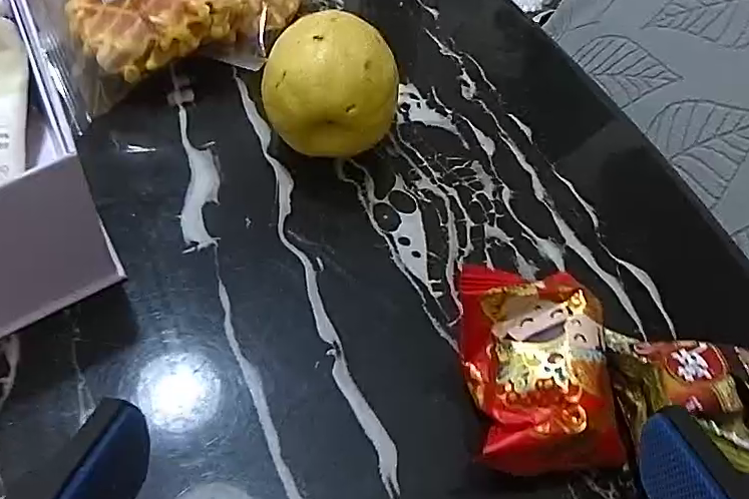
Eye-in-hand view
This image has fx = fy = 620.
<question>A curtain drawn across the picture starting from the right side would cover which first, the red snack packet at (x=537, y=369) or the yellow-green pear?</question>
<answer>The red snack packet.</answer>
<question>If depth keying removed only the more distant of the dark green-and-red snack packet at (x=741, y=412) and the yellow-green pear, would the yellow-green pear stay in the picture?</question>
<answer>No.</answer>
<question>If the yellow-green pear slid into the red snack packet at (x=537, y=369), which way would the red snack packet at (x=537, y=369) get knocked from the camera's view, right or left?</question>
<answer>Right.</answer>
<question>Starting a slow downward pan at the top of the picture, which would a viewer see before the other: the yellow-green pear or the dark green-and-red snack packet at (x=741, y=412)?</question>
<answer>The yellow-green pear.</answer>
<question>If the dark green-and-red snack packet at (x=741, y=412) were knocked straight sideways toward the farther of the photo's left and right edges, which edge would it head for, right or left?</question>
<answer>Left.</answer>
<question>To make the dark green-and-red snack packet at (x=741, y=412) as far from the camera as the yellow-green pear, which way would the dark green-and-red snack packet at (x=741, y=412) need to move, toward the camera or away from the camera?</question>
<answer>Away from the camera.</answer>
